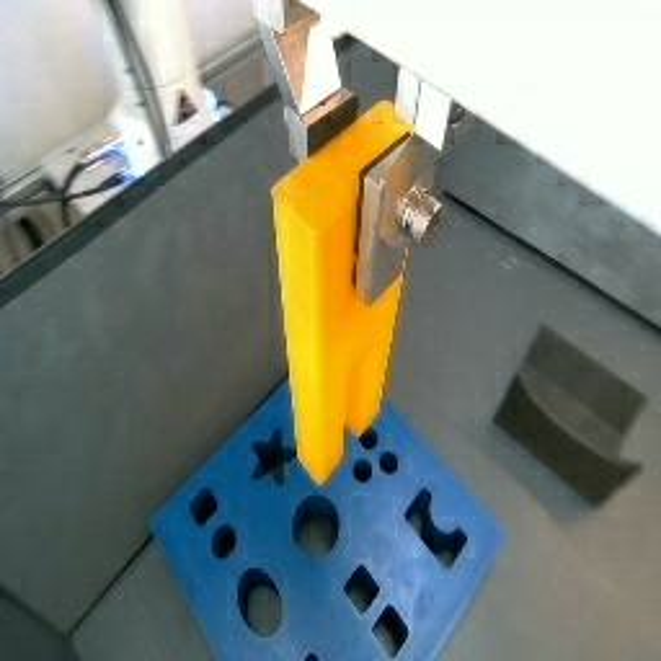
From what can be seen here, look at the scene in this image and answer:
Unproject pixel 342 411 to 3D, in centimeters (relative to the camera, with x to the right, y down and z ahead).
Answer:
(1.0, 3.0, 20.5)

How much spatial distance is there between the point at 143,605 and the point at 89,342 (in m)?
0.19

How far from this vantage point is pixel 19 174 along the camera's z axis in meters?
0.70

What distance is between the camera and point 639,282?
51.9cm

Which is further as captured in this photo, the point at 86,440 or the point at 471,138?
the point at 471,138

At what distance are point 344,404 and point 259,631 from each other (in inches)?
9.86

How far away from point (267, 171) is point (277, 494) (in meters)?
0.27

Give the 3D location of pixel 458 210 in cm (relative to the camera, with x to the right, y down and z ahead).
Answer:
(21.2, -14.4, 63.1)

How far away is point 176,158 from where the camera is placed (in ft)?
1.38

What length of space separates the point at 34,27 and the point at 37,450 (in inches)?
22.98

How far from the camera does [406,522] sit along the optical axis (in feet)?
1.19

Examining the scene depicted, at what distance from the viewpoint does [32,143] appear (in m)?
0.70

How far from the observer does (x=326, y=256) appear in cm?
12.3

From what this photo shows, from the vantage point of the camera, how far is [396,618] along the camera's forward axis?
339mm

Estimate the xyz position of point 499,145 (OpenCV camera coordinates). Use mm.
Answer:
(265, -211, 601)

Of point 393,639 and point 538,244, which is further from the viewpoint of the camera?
point 538,244

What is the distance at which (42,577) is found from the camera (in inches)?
13.93

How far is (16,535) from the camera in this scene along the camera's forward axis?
342 mm

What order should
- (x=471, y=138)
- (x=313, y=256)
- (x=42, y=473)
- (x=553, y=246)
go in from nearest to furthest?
(x=313, y=256)
(x=42, y=473)
(x=553, y=246)
(x=471, y=138)

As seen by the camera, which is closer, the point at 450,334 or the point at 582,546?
the point at 582,546

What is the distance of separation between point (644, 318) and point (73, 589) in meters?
0.69

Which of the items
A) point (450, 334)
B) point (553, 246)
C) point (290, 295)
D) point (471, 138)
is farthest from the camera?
point (471, 138)

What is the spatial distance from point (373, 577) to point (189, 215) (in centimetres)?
31.8
